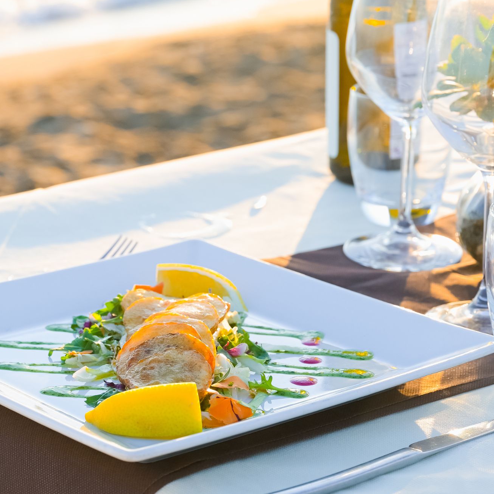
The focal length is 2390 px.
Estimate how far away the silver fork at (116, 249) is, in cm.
167.7
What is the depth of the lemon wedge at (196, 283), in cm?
151.7
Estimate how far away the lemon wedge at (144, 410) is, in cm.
136.9
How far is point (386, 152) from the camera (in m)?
1.705
